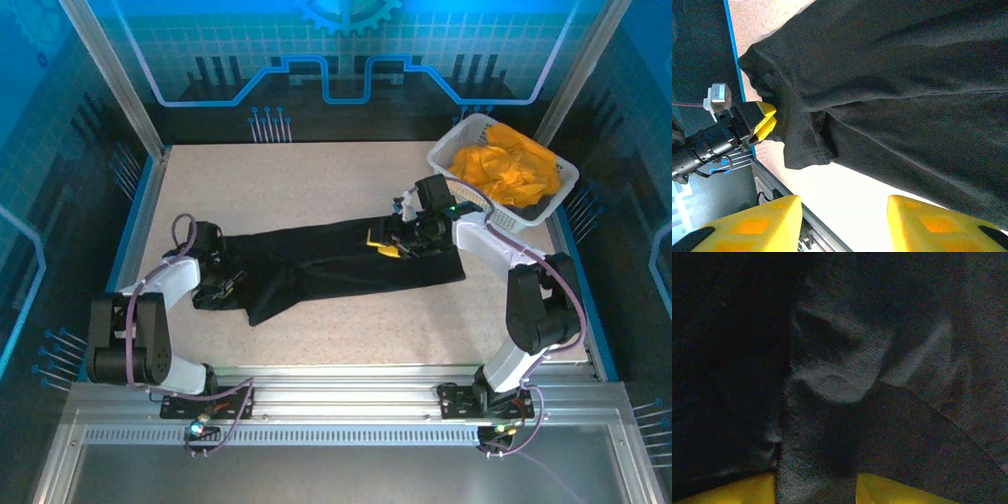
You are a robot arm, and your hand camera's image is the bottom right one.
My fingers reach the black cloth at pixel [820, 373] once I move 0.1cm to the right, 4.2cm up and 1.0cm forward.
